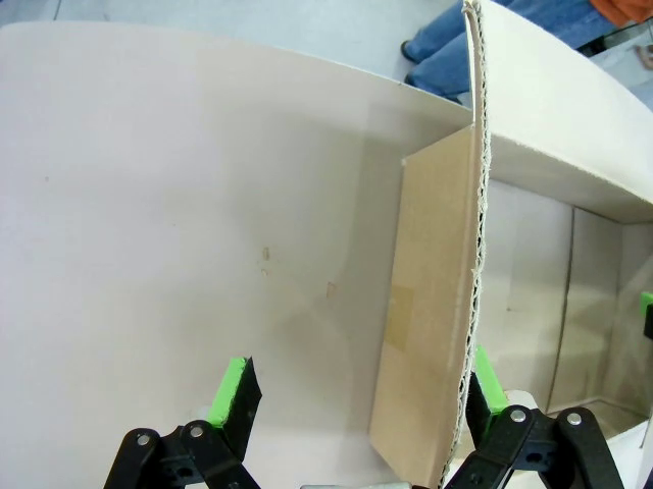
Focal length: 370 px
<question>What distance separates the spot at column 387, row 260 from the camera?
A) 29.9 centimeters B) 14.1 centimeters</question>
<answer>A) 29.9 centimeters</answer>
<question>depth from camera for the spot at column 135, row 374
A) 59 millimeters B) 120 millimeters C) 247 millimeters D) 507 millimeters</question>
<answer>C) 247 millimeters</answer>
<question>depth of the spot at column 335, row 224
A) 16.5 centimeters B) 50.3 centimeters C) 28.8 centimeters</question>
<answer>C) 28.8 centimeters</answer>
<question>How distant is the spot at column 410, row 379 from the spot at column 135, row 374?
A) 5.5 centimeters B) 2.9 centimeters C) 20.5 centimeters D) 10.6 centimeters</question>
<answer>C) 20.5 centimeters</answer>
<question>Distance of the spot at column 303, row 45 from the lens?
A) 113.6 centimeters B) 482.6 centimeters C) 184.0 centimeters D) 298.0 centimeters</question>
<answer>A) 113.6 centimeters</answer>
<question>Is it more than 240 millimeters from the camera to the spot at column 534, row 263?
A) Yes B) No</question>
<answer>A) Yes</answer>
